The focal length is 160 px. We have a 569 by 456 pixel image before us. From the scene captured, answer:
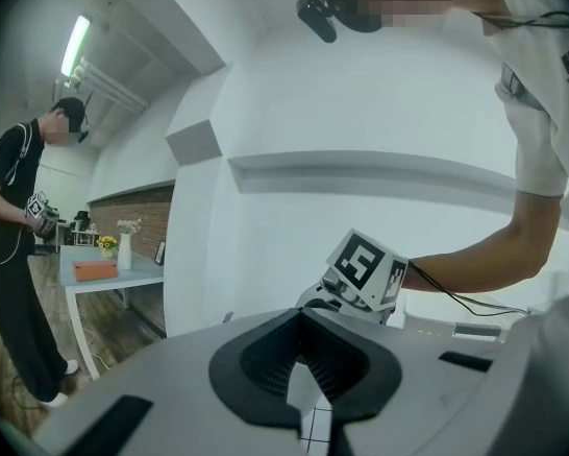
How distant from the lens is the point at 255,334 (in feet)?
0.232

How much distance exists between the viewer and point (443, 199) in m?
0.549

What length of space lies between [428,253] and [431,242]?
53 mm

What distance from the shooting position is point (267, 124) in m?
0.760

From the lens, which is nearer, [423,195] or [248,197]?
[423,195]

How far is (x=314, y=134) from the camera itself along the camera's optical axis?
2.168 feet

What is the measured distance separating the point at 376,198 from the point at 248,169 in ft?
2.479

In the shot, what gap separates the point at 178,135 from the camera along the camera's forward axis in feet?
2.573

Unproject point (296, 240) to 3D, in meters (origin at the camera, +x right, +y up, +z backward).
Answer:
(0.061, -0.065, -0.807)

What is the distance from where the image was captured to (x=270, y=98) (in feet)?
2.567

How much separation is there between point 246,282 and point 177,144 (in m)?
0.954

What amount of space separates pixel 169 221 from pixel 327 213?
0.989 m

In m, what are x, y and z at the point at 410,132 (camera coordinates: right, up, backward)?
(0.545, 0.430, -0.508)

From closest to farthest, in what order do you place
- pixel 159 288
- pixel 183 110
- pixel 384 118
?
pixel 384 118 → pixel 183 110 → pixel 159 288

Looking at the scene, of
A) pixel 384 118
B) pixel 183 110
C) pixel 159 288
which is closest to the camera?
pixel 384 118

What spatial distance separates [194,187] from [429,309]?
1.292 m

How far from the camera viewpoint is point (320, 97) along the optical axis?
673 mm

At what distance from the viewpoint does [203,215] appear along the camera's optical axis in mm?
805

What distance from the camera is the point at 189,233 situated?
836 mm

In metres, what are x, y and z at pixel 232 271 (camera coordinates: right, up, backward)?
(-0.317, -0.266, -0.932)

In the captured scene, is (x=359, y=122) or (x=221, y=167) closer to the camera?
(x=359, y=122)

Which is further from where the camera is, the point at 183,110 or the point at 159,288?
the point at 159,288

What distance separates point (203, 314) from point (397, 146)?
1.238 metres
